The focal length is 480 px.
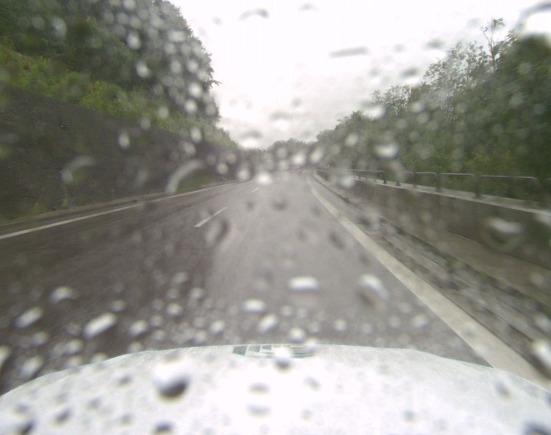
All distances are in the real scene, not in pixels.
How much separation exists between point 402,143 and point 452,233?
42.5m

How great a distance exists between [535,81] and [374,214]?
6573mm

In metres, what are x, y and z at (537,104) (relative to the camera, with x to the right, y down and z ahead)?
(7.99, -3.44, 14.60)

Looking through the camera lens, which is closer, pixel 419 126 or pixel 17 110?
pixel 17 110

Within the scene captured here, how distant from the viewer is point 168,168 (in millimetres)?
32874

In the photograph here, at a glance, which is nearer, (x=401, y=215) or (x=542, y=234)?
(x=542, y=234)

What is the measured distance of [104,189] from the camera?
21.2m

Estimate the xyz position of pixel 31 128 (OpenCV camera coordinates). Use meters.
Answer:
(-8.68, -3.14, 16.63)

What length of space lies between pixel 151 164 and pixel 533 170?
21.2m

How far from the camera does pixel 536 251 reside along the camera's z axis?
250 inches

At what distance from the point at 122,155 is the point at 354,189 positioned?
12.1 m

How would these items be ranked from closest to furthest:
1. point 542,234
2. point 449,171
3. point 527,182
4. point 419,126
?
1. point 542,234
2. point 527,182
3. point 449,171
4. point 419,126

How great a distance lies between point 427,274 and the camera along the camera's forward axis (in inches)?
271

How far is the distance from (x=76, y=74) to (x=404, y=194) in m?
31.3

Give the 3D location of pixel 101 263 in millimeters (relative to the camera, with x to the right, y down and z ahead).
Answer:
(-2817, 697, 7852)

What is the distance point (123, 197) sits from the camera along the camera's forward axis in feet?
75.8

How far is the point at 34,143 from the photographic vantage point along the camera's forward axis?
54.6 feet

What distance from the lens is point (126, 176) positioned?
2482 centimetres

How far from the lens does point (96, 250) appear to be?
889cm

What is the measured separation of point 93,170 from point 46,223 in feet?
24.5

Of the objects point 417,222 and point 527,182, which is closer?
point 417,222

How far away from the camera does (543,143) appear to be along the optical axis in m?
17.4

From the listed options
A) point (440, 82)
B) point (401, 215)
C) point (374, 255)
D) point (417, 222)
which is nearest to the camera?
point (374, 255)
